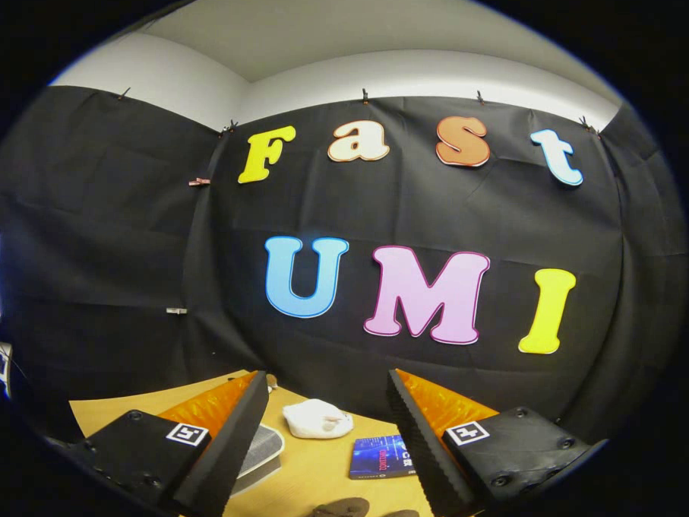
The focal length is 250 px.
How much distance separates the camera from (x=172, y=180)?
3.292 ft

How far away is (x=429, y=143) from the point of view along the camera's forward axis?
0.78m

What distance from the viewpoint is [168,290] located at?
3.136 ft

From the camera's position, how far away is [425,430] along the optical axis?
2.84 inches

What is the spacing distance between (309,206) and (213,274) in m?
0.60

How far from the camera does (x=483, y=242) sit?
68.3 centimetres

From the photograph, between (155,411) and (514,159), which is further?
(514,159)

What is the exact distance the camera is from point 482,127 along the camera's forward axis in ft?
2.37

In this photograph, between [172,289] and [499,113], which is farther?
[172,289]

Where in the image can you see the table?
(311, 475)

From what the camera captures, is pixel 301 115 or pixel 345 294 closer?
pixel 345 294

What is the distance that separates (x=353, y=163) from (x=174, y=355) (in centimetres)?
125.0

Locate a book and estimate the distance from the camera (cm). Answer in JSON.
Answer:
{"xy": [380, 456], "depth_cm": 38.3}

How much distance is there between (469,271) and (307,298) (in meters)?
0.55

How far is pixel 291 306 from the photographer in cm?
87.2

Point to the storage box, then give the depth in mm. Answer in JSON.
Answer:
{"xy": [260, 451], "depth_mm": 300}

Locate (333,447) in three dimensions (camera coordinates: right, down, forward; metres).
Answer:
(-0.021, 0.553, 0.460)

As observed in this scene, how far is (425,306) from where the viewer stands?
71.3cm

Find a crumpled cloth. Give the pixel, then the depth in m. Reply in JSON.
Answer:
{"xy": [317, 419], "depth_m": 0.489}

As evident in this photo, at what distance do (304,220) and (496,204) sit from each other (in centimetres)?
67.8

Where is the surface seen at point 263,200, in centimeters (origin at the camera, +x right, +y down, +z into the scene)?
(-34.5, -29.0, 100.6)
